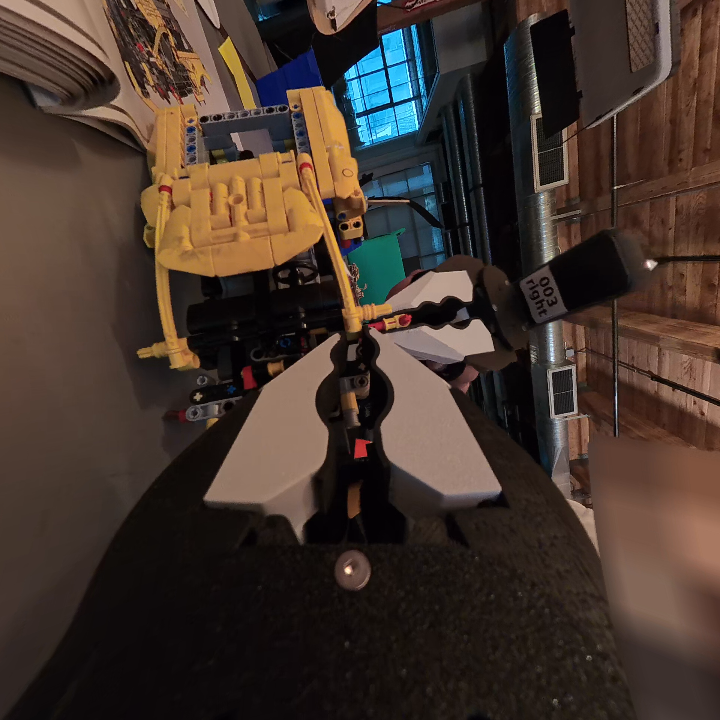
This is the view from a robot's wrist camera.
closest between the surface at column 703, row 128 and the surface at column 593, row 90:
the surface at column 593, row 90
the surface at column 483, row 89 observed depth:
4830 millimetres
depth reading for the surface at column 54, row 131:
130 millimetres
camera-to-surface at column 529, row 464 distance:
72 millimetres
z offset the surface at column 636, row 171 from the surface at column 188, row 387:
2733 millimetres
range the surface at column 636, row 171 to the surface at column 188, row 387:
4294 millimetres
